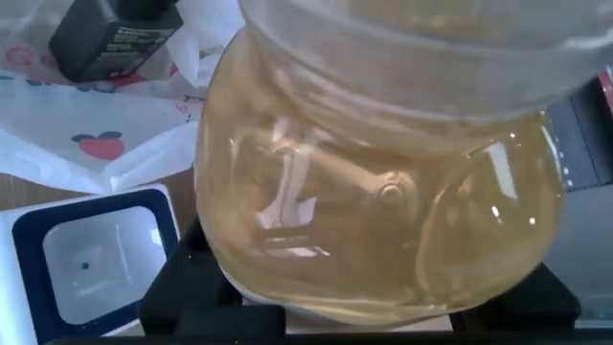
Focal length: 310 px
> Can you tell how far the spot at pixel (23, 172) is from the camera? Use millimetres. Format: JSON
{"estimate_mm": 146}
> dist the spot at pixel (23, 172) to the spot at pixel (79, 187)? Use millimetres. Format: JSON
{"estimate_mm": 24}
> Depth estimate for the spot at pixel (79, 187), please. Use millimetres. Format: JSON
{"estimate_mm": 164}
